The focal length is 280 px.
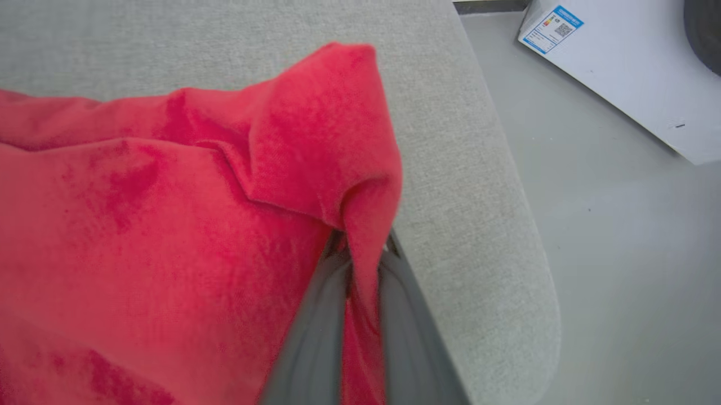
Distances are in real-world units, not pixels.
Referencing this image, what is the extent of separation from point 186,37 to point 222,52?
0.023 metres

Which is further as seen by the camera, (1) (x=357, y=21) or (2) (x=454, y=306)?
(1) (x=357, y=21)

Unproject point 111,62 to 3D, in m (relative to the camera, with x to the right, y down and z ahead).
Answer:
(-0.140, -0.078, 0.149)

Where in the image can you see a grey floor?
[619,253]

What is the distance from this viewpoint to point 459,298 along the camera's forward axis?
0.162 m

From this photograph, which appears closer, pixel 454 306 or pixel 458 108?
pixel 454 306

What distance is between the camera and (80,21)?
0.493ft

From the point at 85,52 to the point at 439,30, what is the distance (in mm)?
230

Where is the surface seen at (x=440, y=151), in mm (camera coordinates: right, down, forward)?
(54, -32, 182)

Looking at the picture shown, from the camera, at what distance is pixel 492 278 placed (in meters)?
0.169

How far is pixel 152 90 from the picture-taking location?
150 millimetres

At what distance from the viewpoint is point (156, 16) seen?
6.31 inches

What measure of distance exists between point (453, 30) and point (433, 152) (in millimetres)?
107

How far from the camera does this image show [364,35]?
19.1cm

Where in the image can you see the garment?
(169, 214)

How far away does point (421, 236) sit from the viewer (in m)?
0.166

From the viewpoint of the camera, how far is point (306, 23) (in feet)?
0.596

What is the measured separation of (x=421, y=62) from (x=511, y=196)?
11.4 cm
